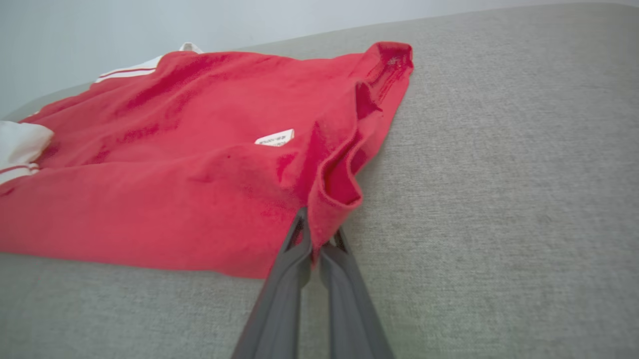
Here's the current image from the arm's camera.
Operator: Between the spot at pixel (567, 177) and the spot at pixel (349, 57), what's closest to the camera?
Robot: the spot at pixel (567, 177)
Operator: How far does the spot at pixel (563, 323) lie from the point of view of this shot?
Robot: ~3.5 in
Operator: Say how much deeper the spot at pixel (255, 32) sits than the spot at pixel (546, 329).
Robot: ~18.7 in
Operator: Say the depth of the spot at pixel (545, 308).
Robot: ~3.7 in
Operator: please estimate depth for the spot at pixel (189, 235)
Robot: ~4.9 in
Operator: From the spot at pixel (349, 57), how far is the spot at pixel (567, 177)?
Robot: ~6.6 in
